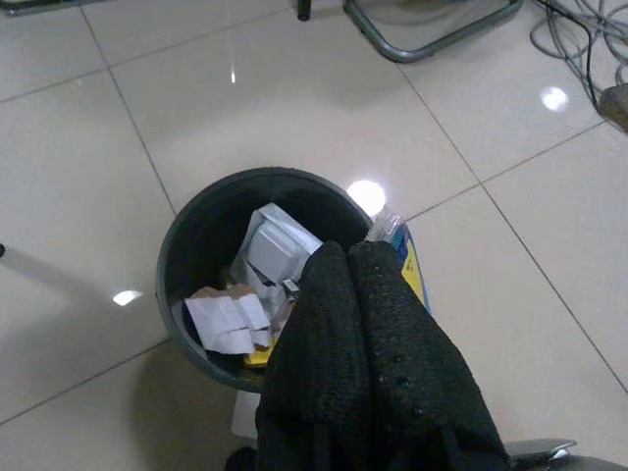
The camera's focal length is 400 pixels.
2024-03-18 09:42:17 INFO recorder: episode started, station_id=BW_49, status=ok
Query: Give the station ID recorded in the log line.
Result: BW_49
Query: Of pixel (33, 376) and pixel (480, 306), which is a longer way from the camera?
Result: pixel (480, 306)
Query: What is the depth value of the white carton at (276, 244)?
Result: 19.3 inches
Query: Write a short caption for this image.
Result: A black gripper over a waste bin on a glossy tiled floor.
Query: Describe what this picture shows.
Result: A black gripper reaches over a dark round bin holding white packaging and paper scraps, on a shiny tiled floor with cables in one corner.
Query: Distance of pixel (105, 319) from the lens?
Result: 24.6 inches
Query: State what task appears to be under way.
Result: The gripper seems to be dropping a clear, blue and yellow package into a trash bin or taking it out.
